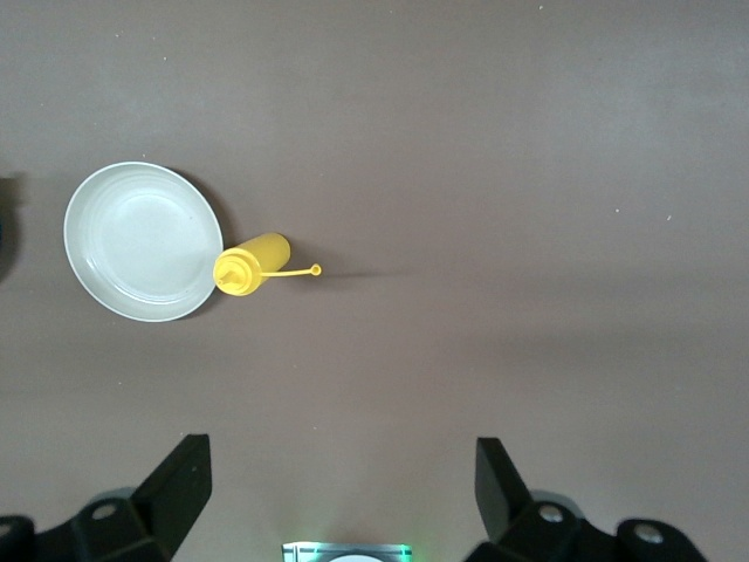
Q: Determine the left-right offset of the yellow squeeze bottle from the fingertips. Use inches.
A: Approximately 4.4 inches left.
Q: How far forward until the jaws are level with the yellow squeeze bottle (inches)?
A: Around 10.9 inches forward.
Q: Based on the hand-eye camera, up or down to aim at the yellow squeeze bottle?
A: Up, toward the yellow squeeze bottle.
